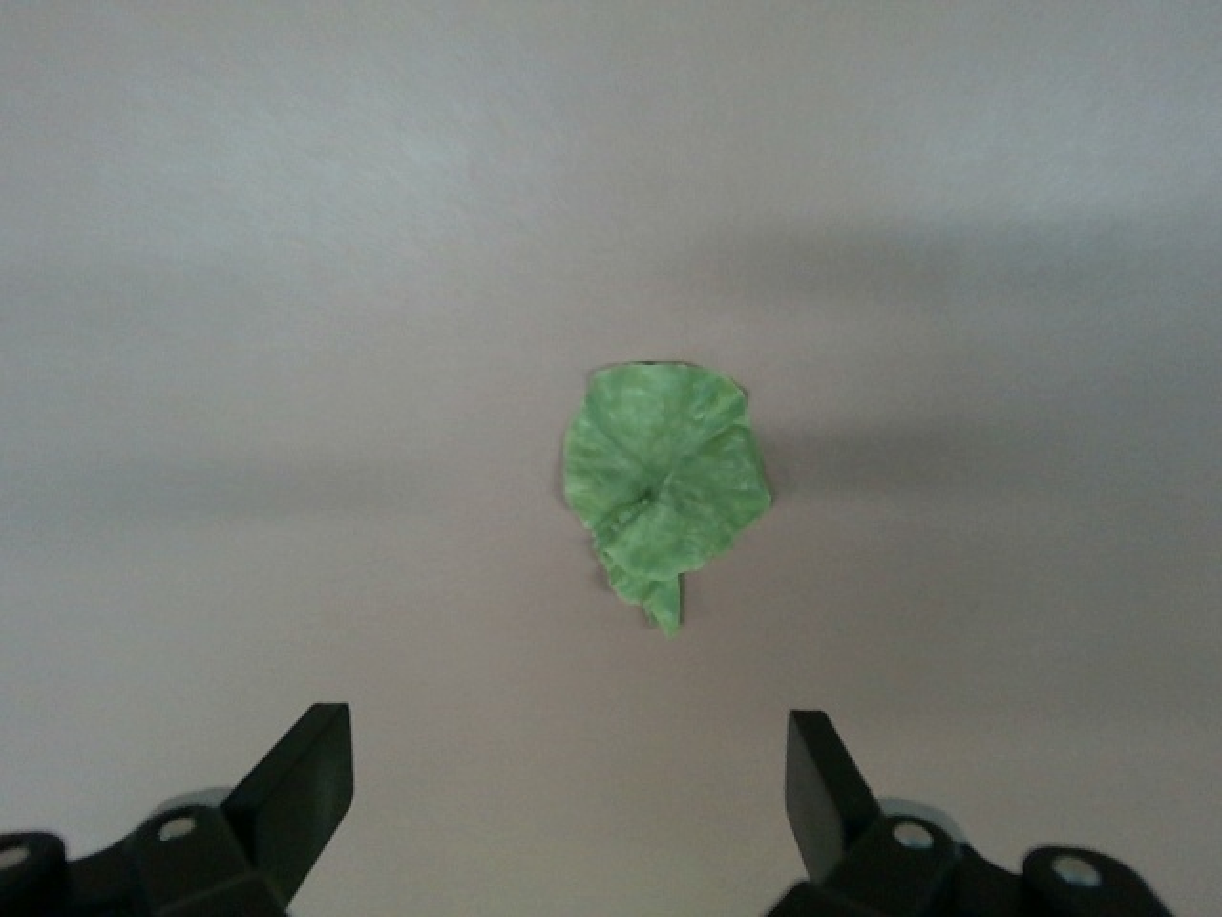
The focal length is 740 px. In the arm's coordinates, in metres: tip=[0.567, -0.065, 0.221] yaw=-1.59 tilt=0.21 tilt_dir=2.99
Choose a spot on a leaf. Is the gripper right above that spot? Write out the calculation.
Leaf: pixel (663, 467)
Where the gripper would land: (608, 459)
Gap right in the picture ≈ 0.028 m
Gap up in the picture ≈ -0.003 m
Picture right, in the arm's axes = (cos(yaw), sin(yaw)) = (cos(-1.59), sin(-1.59)) = (-0.019, -1.000)
Picture up, in the arm's axes = (-sin(yaw), cos(yaw)) = (1.000, -0.019)
Move = gap right × picture right + gap up × picture up = 0.028 × (-0.019, -1.000) + (-0.003) × (1.000, -0.019) = (-0.004, -0.028) m
Target = tip + move = (0.567, -0.065) + (-0.004, -0.028) = (0.563, -0.093) m
Distance to move = √((-0.004)² + (-0.028)²) = 0.028 m
Lined up (within 0.02 m)? 0.028 ≥ 0.02, so no
